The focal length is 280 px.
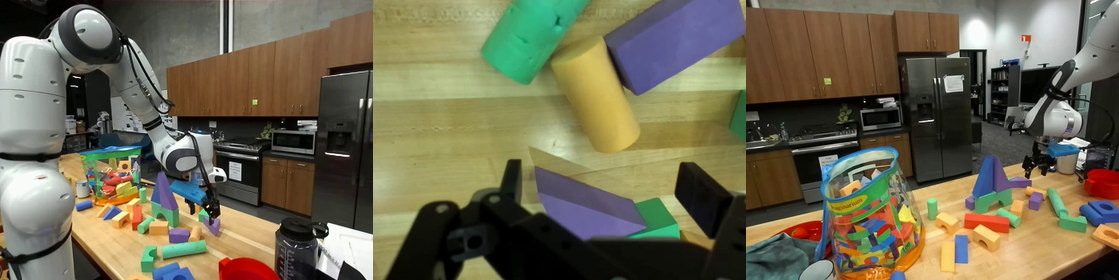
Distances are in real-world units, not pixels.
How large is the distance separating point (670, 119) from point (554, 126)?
0.320ft

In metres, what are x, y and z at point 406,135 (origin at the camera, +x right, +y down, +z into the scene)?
(-0.119, -0.004, 0.216)

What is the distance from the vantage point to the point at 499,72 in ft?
0.672

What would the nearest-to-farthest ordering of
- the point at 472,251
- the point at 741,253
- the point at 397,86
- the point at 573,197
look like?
the point at 741,253
the point at 472,251
the point at 397,86
the point at 573,197

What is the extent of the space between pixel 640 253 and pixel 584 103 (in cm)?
11.4

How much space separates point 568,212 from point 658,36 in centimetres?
14.3

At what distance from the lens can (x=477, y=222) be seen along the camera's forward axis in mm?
108

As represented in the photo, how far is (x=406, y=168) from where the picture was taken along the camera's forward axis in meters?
0.228

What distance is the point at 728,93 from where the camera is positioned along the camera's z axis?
9.45 inches

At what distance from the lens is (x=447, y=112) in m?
0.213

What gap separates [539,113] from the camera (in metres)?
0.223

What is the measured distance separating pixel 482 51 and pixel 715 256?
0.153m

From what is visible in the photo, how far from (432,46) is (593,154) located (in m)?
0.150

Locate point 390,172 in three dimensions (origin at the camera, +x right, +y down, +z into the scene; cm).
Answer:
(-13.9, 2.7, 22.8)

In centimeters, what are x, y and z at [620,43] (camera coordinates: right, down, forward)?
(3.7, -5.7, 17.1)

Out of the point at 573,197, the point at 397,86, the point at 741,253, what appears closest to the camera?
the point at 741,253

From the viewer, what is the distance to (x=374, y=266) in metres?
0.271

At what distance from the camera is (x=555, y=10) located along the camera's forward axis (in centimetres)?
15.8

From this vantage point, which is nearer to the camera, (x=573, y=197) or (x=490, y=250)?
(x=490, y=250)

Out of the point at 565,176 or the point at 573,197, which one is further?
the point at 565,176

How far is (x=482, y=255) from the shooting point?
0.373 feet

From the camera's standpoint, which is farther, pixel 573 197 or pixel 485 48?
pixel 573 197

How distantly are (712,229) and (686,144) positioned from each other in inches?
5.45
